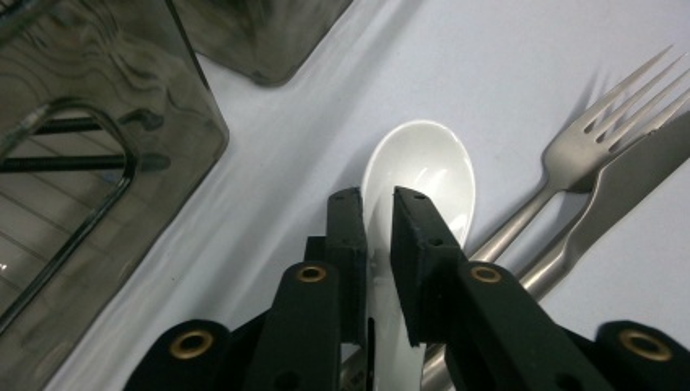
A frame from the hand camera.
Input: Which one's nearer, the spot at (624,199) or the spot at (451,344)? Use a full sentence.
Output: Looking at the spot at (624,199) and the spot at (451,344), what sits nearer the lens is the spot at (451,344).
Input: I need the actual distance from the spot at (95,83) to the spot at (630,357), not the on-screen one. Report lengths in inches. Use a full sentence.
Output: The spot at (95,83) and the spot at (630,357) are 4.2 inches apart.
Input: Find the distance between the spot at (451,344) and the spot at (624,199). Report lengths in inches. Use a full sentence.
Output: Taking depth into account, the spot at (451,344) and the spot at (624,199) are 3.8 inches apart.
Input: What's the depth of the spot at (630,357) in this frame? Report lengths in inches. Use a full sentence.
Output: The spot at (630,357) is at a depth of 2.0 inches.
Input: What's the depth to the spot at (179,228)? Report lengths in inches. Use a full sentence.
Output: From the lens, the spot at (179,228) is about 4.8 inches away.
